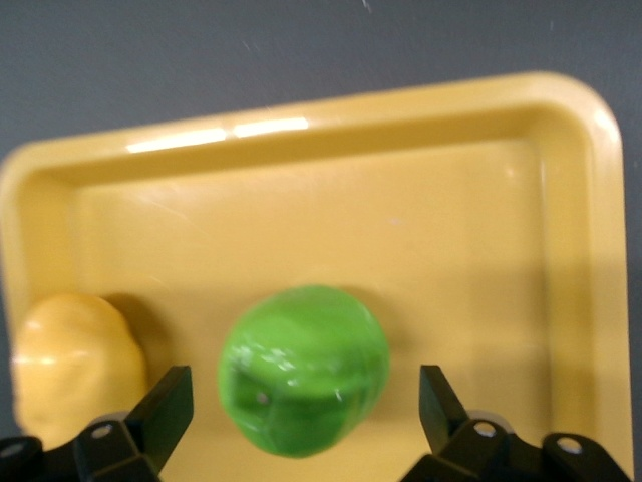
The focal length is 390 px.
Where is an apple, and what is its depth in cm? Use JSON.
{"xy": [304, 369], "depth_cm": 15.2}
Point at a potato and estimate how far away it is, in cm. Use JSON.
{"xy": [72, 360], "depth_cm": 19.2}
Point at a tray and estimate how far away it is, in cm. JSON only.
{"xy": [331, 132], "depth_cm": 19.6}
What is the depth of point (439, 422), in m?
0.120
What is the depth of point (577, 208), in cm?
17.9
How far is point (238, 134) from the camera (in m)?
0.200
